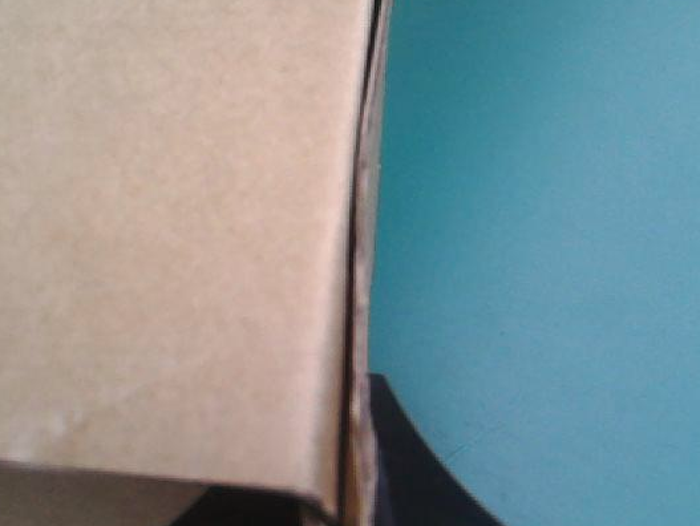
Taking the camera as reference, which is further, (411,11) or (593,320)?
(411,11)

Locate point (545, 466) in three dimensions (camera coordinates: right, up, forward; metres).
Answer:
(0.070, -0.073, 0.242)

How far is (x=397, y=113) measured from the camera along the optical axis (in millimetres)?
320

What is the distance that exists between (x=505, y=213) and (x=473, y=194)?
0.054 ft

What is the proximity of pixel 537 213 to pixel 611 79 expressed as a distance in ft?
0.267

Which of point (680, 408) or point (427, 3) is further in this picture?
point (427, 3)

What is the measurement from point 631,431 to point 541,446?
1.28 inches

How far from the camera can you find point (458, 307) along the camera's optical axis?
0.894 ft

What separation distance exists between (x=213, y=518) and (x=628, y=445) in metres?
0.206

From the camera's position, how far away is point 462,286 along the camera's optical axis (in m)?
0.276

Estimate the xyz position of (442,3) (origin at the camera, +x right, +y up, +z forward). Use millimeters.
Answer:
(49, 137, 348)

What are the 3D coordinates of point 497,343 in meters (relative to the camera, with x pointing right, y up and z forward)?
(0.058, -0.032, 0.264)

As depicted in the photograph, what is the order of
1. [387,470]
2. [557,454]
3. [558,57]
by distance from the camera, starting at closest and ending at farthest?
[387,470], [557,454], [558,57]

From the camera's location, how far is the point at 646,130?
11.74 inches

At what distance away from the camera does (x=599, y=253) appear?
275 millimetres

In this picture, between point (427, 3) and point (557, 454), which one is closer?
point (557, 454)

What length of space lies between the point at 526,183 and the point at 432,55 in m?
0.088

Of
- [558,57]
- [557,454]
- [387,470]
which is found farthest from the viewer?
[558,57]

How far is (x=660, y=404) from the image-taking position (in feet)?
0.807

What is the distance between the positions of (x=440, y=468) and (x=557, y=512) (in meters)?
0.168

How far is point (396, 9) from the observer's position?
35.0 cm

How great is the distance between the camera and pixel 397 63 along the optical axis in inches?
13.14

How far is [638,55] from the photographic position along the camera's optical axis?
317 millimetres
